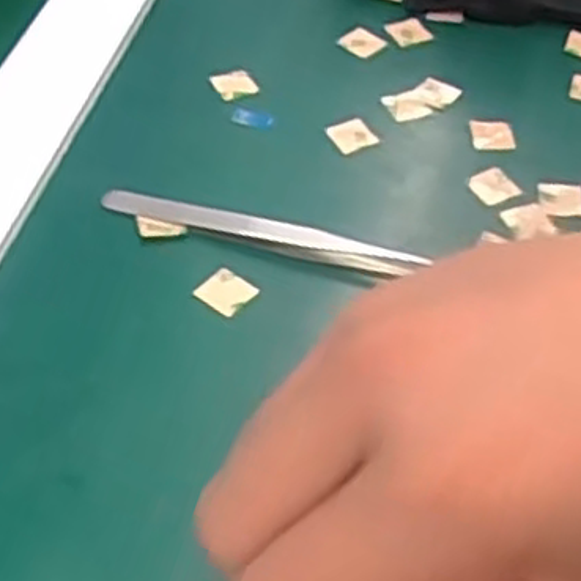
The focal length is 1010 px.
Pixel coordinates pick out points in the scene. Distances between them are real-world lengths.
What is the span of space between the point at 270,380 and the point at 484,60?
18.6 centimetres

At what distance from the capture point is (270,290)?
1.067 ft

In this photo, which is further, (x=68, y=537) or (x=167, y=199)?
(x=167, y=199)

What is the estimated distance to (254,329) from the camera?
31.7 centimetres

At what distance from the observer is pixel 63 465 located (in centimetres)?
27.8

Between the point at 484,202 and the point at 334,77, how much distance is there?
0.084m

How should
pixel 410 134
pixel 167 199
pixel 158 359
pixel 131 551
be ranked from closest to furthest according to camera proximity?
pixel 131 551
pixel 158 359
pixel 167 199
pixel 410 134

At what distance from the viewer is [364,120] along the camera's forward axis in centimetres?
38.3

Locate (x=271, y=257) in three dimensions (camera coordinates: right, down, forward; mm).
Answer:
(-6, -11, 331)

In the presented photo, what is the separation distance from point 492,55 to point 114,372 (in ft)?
0.714

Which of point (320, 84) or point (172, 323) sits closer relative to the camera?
point (172, 323)

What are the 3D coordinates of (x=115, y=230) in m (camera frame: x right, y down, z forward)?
(-0.059, -0.020, 0.338)

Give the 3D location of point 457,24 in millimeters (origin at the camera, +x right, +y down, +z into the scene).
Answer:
(70, -113, 433)

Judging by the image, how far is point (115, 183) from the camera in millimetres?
352

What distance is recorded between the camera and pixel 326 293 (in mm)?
328

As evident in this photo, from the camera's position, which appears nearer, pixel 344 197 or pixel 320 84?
pixel 344 197

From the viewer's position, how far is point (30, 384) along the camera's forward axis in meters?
0.297

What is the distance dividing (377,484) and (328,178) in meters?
0.208

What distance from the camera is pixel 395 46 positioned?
422mm

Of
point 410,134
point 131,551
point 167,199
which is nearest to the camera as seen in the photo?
point 131,551

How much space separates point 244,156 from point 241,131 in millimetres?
16

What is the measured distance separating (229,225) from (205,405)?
0.068 meters

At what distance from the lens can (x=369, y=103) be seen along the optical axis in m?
0.392
